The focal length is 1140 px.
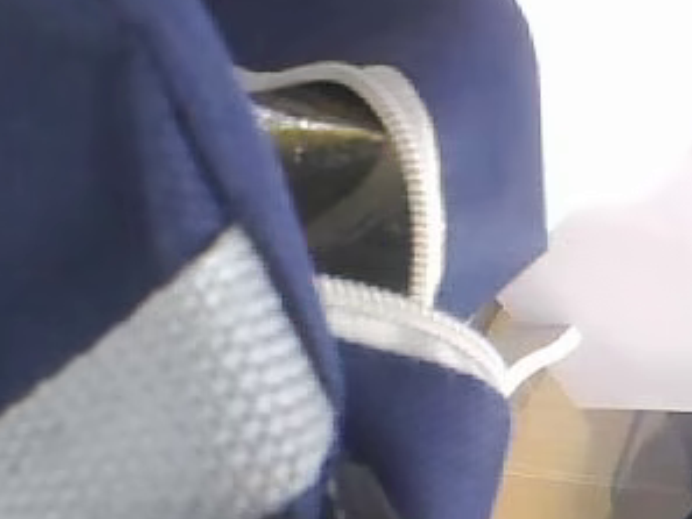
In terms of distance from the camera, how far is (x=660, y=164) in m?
0.517

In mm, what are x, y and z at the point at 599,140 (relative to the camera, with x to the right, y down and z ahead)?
(106, -50, 487)

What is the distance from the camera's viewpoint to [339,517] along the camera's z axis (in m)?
0.102

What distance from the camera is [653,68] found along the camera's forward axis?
51.9cm

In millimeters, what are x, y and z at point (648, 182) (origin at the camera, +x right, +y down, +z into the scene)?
(131, -34, 509)

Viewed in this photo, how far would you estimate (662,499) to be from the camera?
1835mm

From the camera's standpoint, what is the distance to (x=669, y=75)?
527mm

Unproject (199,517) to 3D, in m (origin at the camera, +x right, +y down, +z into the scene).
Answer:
(-0.012, 0.020, 0.090)

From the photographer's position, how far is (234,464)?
9.0cm

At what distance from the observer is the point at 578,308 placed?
145.6 centimetres

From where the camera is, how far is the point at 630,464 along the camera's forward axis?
178.7 centimetres

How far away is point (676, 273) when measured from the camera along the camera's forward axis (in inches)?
51.68
